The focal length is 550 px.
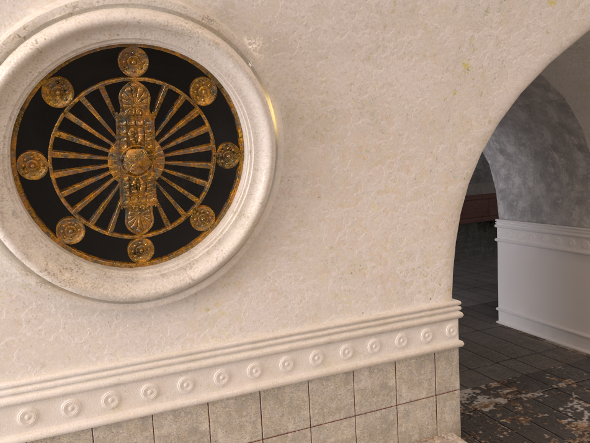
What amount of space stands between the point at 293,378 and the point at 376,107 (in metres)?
1.33

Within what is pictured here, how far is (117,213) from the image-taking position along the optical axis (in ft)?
7.16

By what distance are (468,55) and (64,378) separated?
7.43 ft

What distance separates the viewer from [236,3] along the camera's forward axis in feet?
6.63

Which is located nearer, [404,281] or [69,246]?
[69,246]

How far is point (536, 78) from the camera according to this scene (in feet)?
16.1

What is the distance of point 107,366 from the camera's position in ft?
7.56

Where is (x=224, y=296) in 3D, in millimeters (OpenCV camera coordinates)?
(-317, 336, 2482)

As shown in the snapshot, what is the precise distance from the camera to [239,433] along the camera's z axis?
2576 mm

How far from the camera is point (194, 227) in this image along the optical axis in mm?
2330

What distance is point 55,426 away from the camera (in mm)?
2251

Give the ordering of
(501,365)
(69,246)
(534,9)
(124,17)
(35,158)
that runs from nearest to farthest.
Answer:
1. (124,17)
2. (35,158)
3. (69,246)
4. (534,9)
5. (501,365)

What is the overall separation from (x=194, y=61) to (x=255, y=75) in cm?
25

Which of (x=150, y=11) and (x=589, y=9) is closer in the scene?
(x=150, y=11)

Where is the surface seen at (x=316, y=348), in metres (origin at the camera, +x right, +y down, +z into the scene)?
(0.10, 0.62, 2.70)

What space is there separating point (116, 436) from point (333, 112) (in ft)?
5.52

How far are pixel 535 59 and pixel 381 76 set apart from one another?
0.86m

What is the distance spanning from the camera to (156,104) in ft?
6.83

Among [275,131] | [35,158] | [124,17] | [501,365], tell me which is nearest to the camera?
[124,17]

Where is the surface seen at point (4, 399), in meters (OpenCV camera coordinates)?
(-1.14, 0.70, 2.16)

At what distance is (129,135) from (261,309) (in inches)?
39.4

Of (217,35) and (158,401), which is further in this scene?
(158,401)

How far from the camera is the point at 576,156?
5.28 meters
